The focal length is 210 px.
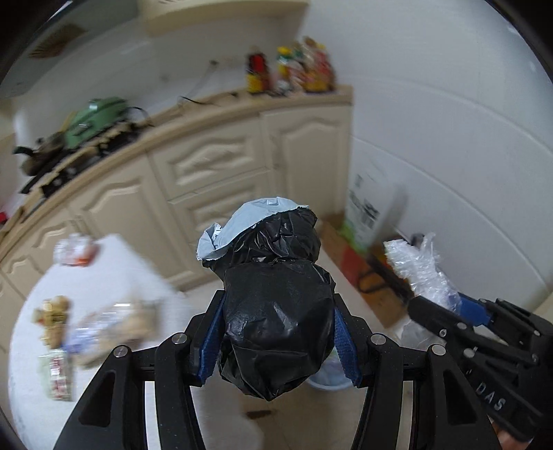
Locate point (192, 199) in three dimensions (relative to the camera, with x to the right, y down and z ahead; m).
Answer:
(-0.316, -0.161, 0.759)

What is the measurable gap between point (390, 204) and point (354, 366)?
2.545 ft

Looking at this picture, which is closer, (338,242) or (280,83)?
(280,83)

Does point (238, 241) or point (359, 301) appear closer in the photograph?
point (238, 241)

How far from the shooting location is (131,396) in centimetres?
4.8

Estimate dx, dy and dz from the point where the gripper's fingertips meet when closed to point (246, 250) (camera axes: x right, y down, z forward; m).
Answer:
(-0.019, -0.030, 0.009)

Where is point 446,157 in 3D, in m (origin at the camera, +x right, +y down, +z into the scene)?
(0.523, -0.264, 0.481)

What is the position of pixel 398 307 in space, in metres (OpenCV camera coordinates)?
(0.477, 0.252, 0.735)

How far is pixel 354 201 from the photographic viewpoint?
2.887 ft

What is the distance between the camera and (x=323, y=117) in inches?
29.69

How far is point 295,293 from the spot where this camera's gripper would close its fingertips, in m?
0.026

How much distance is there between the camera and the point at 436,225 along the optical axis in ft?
2.050

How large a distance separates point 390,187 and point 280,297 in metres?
0.712

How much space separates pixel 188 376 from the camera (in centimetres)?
6.2

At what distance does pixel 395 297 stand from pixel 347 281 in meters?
0.321

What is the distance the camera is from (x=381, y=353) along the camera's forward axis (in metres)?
0.065

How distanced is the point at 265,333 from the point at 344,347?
0.036 m

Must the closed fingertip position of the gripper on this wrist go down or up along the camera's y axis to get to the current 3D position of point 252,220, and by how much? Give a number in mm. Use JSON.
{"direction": "up", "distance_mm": 50}

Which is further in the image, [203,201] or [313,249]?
[203,201]

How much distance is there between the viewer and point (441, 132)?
452mm

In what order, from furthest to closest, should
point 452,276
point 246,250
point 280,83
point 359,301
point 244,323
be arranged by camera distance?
point 359,301 → point 280,83 → point 452,276 → point 246,250 → point 244,323

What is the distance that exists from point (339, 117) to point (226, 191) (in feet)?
1.844

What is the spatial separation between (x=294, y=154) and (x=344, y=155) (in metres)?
0.269

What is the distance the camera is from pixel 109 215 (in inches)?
24.41

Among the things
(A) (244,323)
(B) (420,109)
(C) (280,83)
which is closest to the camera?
(A) (244,323)

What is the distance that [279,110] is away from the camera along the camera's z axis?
2.196 ft

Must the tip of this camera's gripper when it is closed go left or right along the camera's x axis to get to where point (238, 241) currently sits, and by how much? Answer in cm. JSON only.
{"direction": "left", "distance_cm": 2.5}
